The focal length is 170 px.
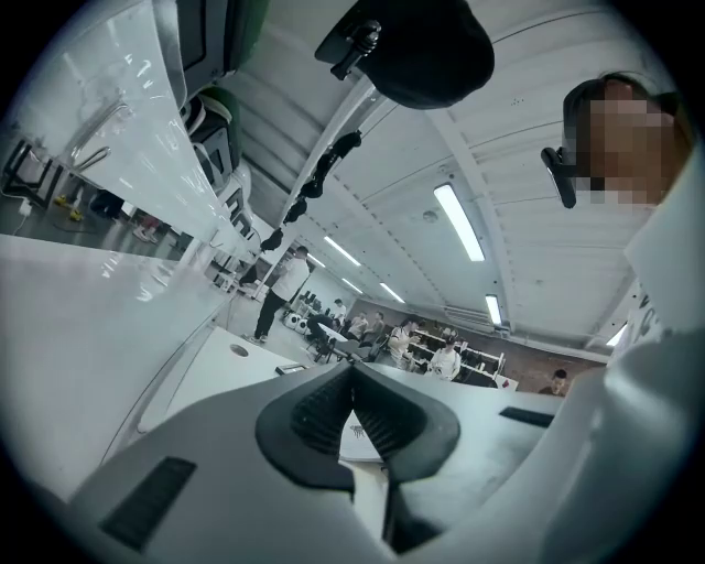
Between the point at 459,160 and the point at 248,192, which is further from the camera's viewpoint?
the point at 459,160

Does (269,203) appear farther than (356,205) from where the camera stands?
No

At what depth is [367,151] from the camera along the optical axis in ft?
5.90

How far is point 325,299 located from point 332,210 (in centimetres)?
233.2

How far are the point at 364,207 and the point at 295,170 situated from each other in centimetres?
237.4

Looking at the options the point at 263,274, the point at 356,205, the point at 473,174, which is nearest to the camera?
the point at 473,174

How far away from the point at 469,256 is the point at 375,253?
7.740 feet

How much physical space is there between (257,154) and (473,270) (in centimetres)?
341.0

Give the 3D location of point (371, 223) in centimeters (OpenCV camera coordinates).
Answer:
(39.0, -107.9, 301.5)

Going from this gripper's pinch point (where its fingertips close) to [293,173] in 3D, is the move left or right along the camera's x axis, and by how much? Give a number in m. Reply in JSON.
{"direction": "left", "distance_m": 0.277}

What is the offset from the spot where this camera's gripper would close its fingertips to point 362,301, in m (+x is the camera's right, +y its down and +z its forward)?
(0.343, 0.561, 4.740)

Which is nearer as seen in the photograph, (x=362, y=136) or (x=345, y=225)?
(x=362, y=136)

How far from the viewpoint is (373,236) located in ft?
11.26

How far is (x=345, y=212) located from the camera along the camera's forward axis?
319.5cm

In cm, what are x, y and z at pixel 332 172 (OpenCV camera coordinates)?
(-30.8, -177.2, 243.8)

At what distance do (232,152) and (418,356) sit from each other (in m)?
4.82

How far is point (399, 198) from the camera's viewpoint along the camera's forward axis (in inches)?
89.80

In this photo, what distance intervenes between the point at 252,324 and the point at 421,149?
3.72 m

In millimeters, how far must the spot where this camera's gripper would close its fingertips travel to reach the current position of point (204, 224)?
222

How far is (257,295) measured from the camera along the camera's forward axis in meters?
4.62

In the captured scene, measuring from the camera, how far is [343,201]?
276.3 centimetres

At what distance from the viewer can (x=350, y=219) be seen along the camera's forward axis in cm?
336.1

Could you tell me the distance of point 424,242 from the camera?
9.370 ft

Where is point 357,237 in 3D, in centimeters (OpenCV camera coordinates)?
(15.0, -100.7, 380.8)

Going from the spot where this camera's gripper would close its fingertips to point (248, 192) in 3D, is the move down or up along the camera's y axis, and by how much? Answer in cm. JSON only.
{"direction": "up", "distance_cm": 46.7}

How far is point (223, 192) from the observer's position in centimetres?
44.3

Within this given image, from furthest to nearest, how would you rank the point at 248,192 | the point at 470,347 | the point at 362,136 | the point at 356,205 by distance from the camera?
the point at 470,347 → the point at 356,205 → the point at 362,136 → the point at 248,192
